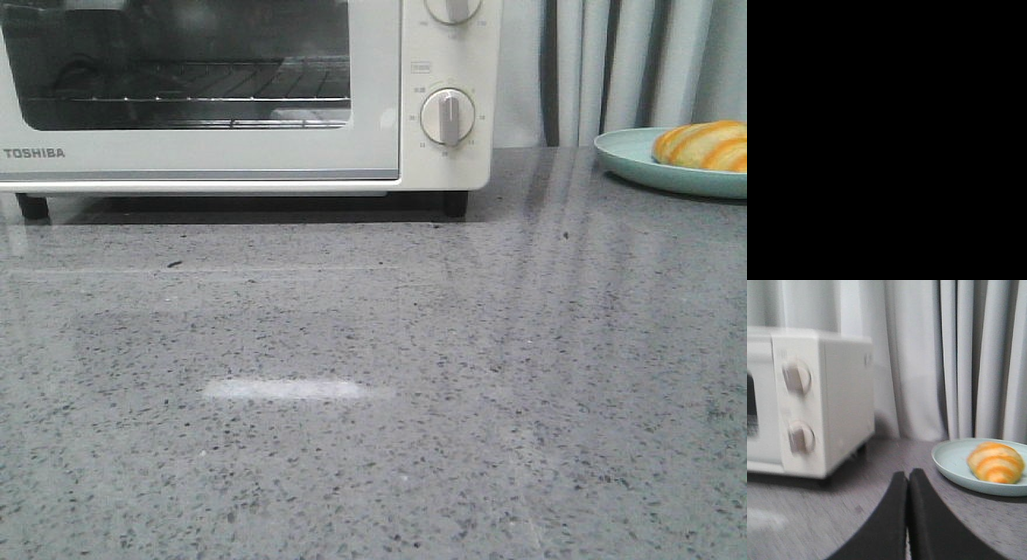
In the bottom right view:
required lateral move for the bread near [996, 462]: right
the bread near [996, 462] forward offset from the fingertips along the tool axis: 0.260 m
